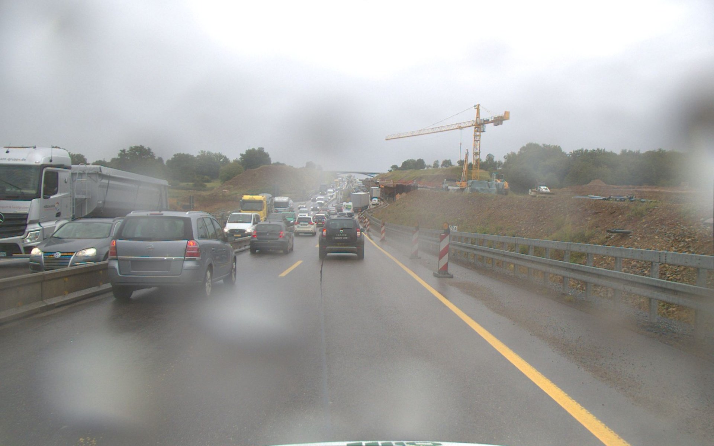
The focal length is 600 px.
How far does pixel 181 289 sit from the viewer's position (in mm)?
10141

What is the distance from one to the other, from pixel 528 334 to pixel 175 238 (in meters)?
5.88

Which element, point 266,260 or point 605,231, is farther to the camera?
point 605,231

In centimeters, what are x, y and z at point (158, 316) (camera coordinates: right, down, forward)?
(-337, 152, 990)

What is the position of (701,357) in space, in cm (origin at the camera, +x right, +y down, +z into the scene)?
(407, 158, 722)

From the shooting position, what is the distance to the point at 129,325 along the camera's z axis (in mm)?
9895

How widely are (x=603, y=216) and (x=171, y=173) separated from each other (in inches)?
990

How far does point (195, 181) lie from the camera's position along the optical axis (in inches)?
406

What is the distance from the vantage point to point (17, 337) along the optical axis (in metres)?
8.30

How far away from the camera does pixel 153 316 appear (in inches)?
389

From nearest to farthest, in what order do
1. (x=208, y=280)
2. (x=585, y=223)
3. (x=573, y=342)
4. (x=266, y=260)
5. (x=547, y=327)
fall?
1. (x=573, y=342)
2. (x=547, y=327)
3. (x=208, y=280)
4. (x=266, y=260)
5. (x=585, y=223)

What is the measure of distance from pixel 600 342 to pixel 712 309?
4.98ft

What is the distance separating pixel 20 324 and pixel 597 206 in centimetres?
2982

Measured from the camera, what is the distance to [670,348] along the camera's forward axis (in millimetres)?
7657

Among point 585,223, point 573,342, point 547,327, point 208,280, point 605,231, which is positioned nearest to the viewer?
point 573,342

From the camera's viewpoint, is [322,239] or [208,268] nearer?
[208,268]

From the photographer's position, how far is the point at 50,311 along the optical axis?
9.99 metres

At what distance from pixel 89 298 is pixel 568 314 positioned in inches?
336

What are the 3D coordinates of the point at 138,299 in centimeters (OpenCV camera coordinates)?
(-376, 127, 1003)

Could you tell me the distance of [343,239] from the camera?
2296 cm

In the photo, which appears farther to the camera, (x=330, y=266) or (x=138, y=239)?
(x=330, y=266)

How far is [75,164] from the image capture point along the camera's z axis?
64.6 feet

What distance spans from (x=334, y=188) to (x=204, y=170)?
1284cm
